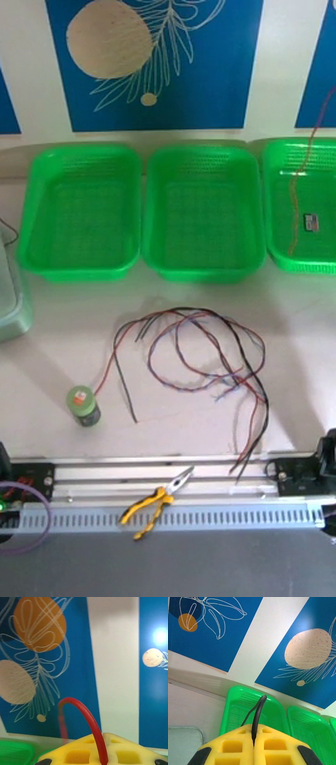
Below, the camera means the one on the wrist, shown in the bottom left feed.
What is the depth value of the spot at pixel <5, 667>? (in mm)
573
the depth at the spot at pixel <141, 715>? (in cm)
48.4
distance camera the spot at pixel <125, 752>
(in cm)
7.0
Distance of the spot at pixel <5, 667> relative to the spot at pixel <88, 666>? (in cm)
29.0
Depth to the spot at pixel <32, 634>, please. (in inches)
19.3
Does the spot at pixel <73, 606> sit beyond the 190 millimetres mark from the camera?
Yes.
